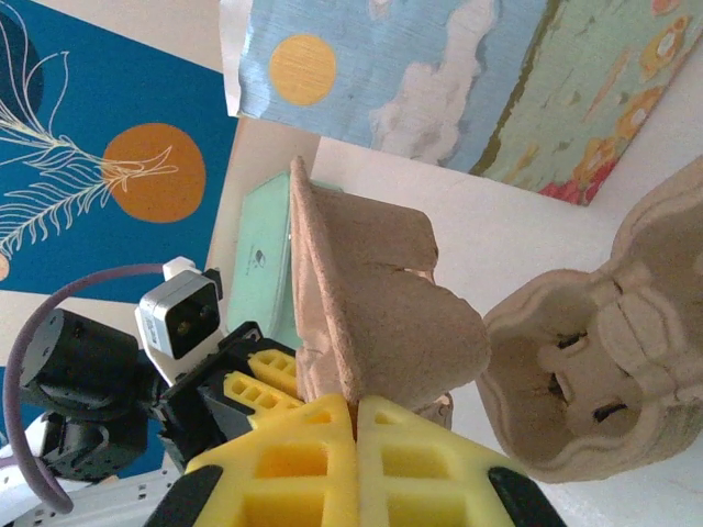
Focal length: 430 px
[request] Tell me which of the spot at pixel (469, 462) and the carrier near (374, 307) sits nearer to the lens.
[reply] The spot at pixel (469, 462).
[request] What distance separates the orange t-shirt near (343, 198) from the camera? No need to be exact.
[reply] I can't see the orange t-shirt here.
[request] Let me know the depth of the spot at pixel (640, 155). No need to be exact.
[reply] Around 12 in.
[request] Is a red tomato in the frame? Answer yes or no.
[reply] No.
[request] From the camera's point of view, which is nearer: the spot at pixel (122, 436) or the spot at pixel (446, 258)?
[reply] The spot at pixel (122, 436).
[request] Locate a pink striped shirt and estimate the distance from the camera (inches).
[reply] This image doesn't seem to have a pink striped shirt in it.
